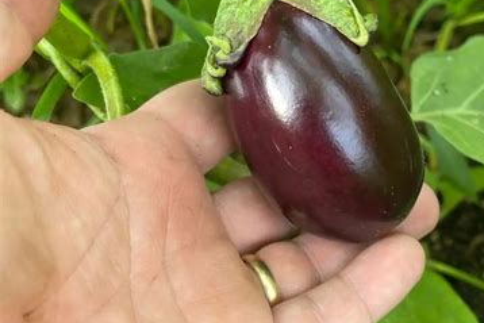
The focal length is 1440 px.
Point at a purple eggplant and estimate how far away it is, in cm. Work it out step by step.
Pixel: (323, 129)
Edge pixels: (264, 18), (385, 231)
Apparent size = √((385 - 264)² + (231 - 18)²) = 245 px
Physical size ≈ 6.7 cm
Distance from the camera = focal length × physical size / apparent size = 1440 × 6.7 / 245 = 39.4 cm
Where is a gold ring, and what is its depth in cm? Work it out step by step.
Pixel: (264, 277)
Edge pixels: (250, 254), (277, 303)
Apparent size = √((277 - 250)² + (303 - 254)²) = 56 px
Physical size ≈ 1.7 cm
Distance from the camera = focal length × physical size / apparent size = 1440 × 1.7 / 56 = 43.7 cm
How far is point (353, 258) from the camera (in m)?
0.444
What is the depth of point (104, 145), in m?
0.413
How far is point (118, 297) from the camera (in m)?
0.391
